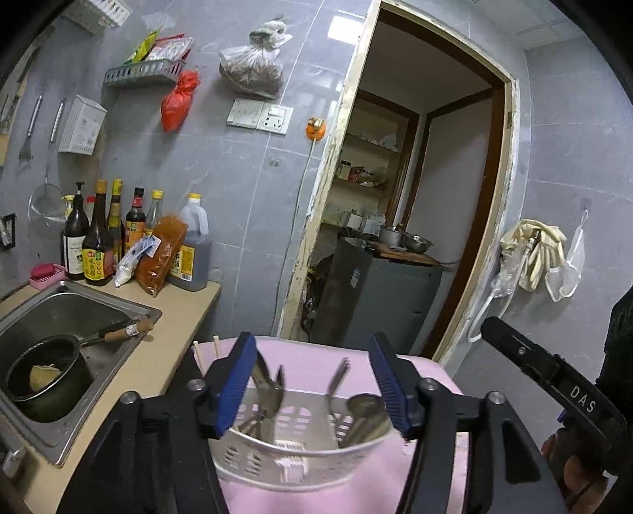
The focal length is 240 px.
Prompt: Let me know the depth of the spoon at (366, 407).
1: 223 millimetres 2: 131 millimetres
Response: 1: 223 millimetres

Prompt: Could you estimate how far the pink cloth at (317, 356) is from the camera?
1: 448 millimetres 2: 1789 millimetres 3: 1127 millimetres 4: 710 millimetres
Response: 1: 448 millimetres

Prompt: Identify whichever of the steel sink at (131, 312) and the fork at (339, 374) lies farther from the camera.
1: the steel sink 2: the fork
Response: 1: the steel sink

